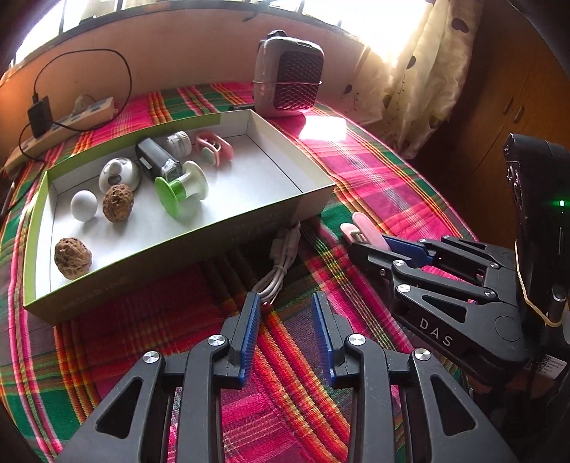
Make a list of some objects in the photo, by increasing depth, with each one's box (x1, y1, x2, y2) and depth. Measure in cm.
1. brown walnut: [102, 184, 134, 223]; 12.4 cm
2. white round device: [99, 157, 140, 193]; 14.3 cm
3. green and white spool: [155, 161, 208, 218]; 14.6 cm
4. black plastic device: [135, 138, 183, 182]; 14.8 cm
5. white usb cable: [253, 223, 300, 303]; 15.0 cm
6. white bottle cap: [165, 131, 192, 160]; 17.4 cm
7. portable speaker: [254, 31, 324, 117]; 23.3 cm

